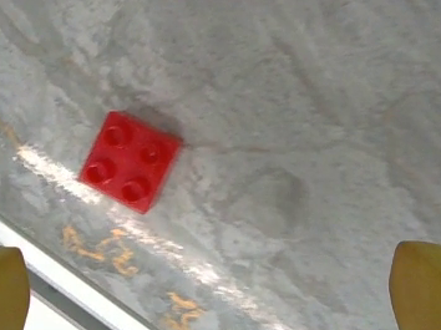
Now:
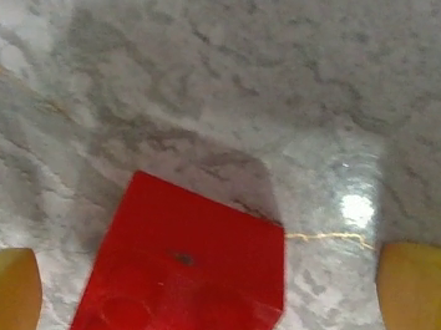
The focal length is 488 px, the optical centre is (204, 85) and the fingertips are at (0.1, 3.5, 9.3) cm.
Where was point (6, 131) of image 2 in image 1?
[68, 92]
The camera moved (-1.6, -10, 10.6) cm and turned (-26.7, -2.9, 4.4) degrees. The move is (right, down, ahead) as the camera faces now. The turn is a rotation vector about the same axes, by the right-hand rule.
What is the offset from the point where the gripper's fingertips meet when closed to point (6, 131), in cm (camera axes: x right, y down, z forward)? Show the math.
Match in image 1: (68, 92)
Lens distortion: small
With the camera's turn undone = (68, 92) rotated by (26.7, 2.9, -4.4) degrees = (74, -139)
Shift in y = -139 − 131 = -270 px
Pixels from centre = -139 − 85 = -224 px
Depth = (focal length × move down − pixels from centre × move ahead) / shift = (488 × (-10) − (-224) × 10.6) / (-270) = (-4880 − (-2374.4)) / (-270) = -2505.6 / (-270) = 9.3 cm
Right of the camera = (x − centre x) × depth / focal length = (6 − 204) × 9.3 / 488 = -3.8 cm
Down from the camera = (y − centre y) × depth / focal length = (131 − 85) × 9.3 / 488 = 0.9 cm
From the fingertips = (right, down, depth) − fingertips = (-3.8, 0.9, 9.3) − (0.1, 3.5, 9.3) = (-3.9, -2.6, 0.0) cm
If I closed now, would that point be between the fingertips? no
